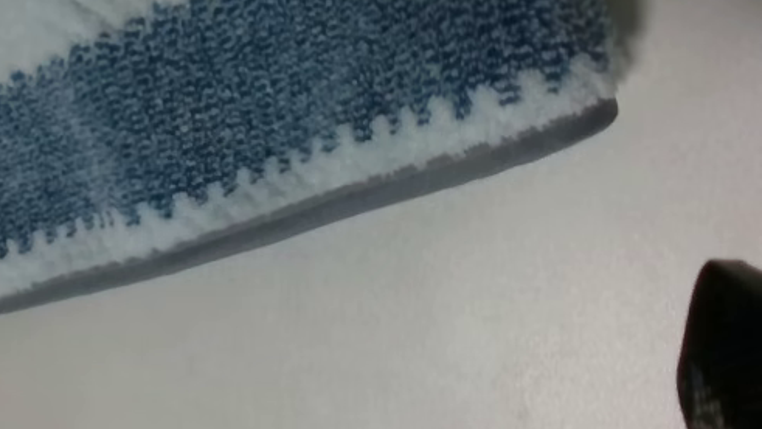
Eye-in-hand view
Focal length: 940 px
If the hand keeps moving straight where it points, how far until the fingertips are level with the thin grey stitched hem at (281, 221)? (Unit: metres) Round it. ~0.09 m
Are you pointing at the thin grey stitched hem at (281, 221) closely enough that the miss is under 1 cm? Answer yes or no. no
